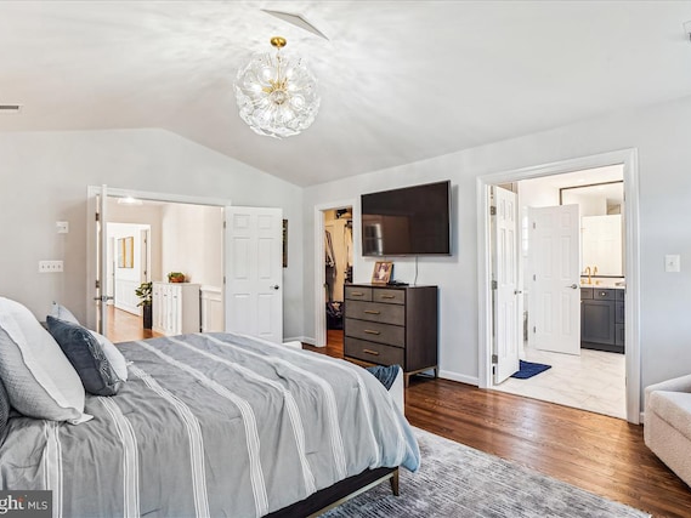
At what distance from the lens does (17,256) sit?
4012mm

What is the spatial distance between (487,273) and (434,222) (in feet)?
2.46

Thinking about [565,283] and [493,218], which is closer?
[493,218]

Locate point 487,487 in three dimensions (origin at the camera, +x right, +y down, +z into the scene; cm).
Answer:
(78, 124, 221)

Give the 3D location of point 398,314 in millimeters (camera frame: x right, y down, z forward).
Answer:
(543, 564, 4115)

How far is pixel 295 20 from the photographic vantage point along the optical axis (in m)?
2.48

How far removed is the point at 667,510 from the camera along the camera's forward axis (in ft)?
6.53

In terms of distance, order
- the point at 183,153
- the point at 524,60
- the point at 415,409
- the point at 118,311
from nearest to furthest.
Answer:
the point at 524,60
the point at 415,409
the point at 183,153
the point at 118,311

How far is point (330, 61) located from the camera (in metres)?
2.95

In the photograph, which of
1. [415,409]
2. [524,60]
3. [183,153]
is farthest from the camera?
[183,153]

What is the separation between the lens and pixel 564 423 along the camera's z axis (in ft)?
10.1

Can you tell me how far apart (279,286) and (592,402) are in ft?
12.5

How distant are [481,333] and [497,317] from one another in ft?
0.80

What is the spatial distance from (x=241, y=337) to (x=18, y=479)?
1.67m

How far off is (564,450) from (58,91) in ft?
14.7

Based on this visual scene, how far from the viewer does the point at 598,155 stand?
3.20 m

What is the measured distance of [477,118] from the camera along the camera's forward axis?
351cm

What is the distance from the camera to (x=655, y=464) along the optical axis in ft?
7.99

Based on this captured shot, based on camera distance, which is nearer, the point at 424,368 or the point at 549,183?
the point at 424,368

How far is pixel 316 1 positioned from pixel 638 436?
139 inches

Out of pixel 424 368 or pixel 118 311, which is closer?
pixel 424 368

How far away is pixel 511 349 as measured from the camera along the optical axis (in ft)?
14.3

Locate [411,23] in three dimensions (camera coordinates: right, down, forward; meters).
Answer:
(0.39, -1.38, 2.38)
